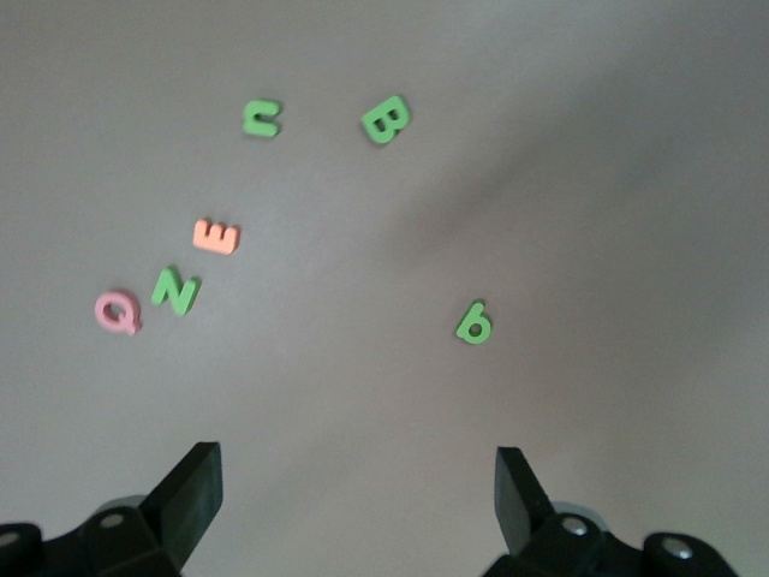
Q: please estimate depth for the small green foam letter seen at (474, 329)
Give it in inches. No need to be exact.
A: about 15 inches
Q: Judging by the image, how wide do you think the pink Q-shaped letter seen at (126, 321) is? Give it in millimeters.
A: about 36 millimeters
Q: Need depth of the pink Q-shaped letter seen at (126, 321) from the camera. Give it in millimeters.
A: about 381 millimeters
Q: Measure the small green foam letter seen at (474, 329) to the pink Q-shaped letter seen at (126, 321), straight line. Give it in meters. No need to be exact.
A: about 0.28 meters
